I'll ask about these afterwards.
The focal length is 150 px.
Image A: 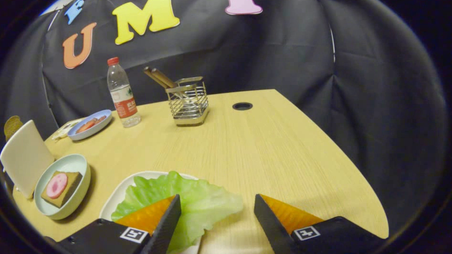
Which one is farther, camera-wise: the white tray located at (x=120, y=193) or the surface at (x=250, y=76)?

surface at (x=250, y=76)

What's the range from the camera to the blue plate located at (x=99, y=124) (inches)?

14.7

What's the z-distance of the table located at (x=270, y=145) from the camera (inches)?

9.9

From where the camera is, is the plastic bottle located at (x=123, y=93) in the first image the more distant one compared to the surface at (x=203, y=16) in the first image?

nope

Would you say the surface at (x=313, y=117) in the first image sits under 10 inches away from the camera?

nope

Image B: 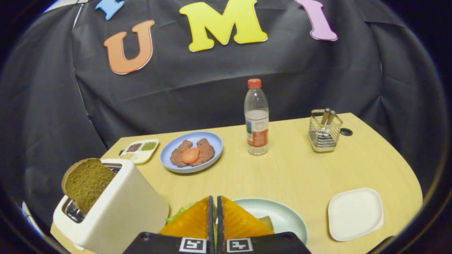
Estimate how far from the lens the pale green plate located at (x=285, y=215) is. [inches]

8.6

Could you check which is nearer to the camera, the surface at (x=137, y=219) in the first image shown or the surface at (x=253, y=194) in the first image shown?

surface at (x=137, y=219) in the first image shown

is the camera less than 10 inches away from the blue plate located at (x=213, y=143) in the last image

nope

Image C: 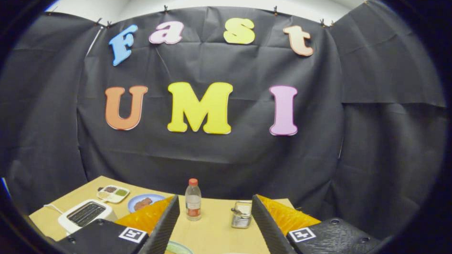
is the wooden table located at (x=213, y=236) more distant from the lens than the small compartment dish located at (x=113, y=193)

nope

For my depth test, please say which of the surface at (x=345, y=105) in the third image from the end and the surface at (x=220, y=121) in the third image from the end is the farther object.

surface at (x=345, y=105) in the third image from the end

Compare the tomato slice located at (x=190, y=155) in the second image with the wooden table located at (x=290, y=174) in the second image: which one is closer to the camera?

wooden table

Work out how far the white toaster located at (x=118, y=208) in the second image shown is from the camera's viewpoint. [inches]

5.4

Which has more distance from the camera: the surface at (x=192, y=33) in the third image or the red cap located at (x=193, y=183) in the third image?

surface at (x=192, y=33) in the third image

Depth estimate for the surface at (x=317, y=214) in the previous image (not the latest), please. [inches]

8.2

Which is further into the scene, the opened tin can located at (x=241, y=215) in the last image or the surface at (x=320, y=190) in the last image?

surface at (x=320, y=190) in the last image

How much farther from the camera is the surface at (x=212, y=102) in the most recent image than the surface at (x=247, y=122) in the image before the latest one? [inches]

16.5

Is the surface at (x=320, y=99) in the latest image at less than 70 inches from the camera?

yep

